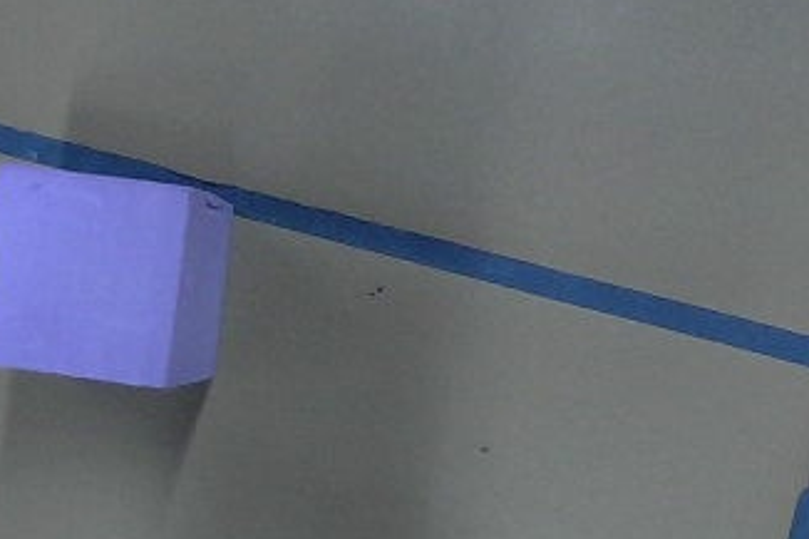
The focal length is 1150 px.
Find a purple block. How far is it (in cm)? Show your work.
Pixel: (102, 279)
Opposite edges: (89, 376), (116, 179)
Apparent span = √((116 - 89)² + (376 - 179)²) = 199 px
Physical span ≈ 5.9 cm
Distance = focal length · physical span / apparent span = 1150 · 5.9 / 199 = 34.1 cm
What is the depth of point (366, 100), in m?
0.398
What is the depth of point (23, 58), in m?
0.404
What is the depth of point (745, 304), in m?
0.390
